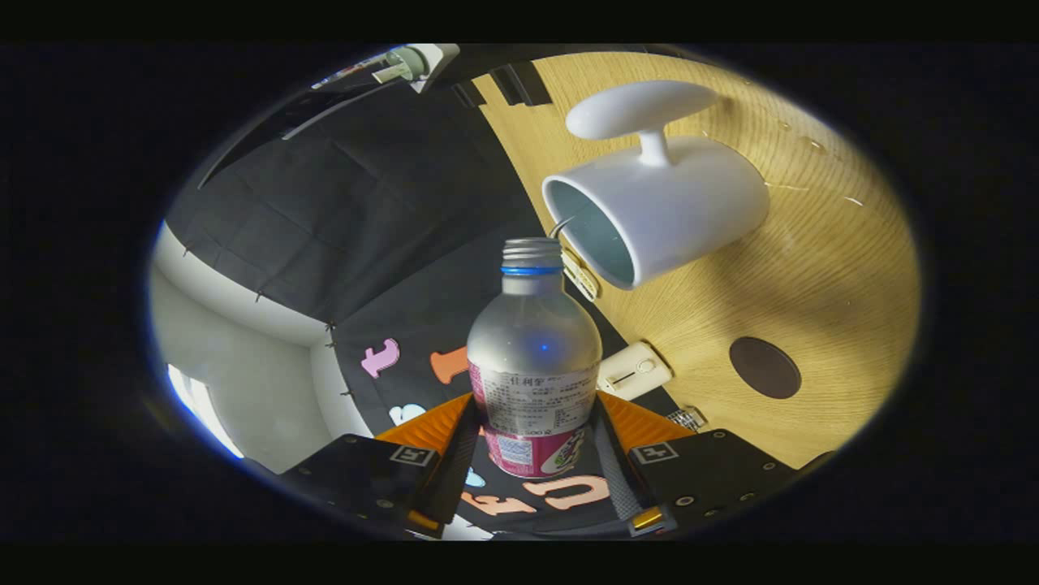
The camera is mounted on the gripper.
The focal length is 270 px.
[request] What gripper opening do I need for the bottle? (Unit: meters) Format: JSON
[reply] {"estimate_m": 0.057}
